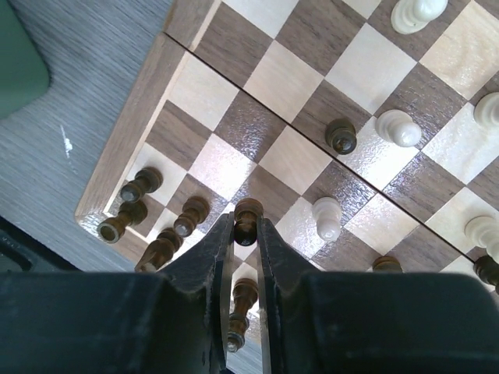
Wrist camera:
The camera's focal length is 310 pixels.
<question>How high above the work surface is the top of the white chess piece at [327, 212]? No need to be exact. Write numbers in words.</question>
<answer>two inches</answer>
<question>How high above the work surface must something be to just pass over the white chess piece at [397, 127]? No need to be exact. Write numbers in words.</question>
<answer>two inches</answer>
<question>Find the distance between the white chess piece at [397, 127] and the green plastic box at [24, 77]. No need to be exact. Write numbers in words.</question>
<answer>eight inches</answer>
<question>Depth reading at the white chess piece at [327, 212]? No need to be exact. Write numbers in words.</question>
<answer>six inches</answer>
